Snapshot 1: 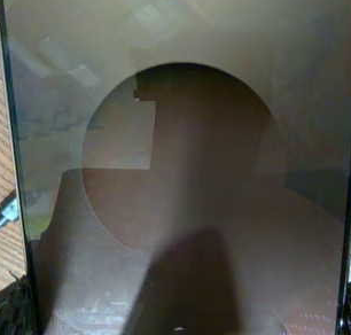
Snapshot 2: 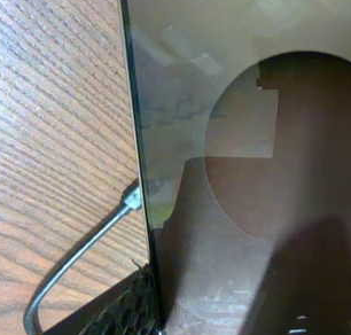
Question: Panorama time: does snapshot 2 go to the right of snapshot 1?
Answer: No

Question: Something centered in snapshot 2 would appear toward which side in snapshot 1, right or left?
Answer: Left

